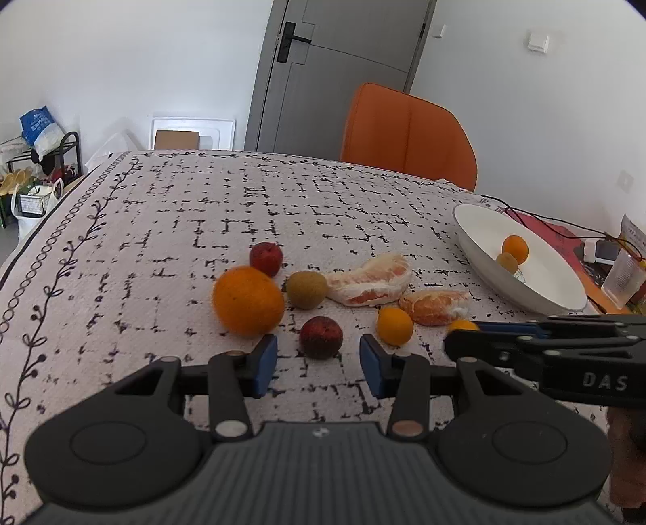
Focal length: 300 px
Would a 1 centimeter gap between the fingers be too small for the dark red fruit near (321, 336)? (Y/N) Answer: Y
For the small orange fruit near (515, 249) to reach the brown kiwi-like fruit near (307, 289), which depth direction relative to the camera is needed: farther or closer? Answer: closer
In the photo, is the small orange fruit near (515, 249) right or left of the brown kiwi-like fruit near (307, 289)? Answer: right
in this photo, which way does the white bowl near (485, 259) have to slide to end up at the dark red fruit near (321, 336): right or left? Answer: left
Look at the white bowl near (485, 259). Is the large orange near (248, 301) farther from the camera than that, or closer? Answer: closer
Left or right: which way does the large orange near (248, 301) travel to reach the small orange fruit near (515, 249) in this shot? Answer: right
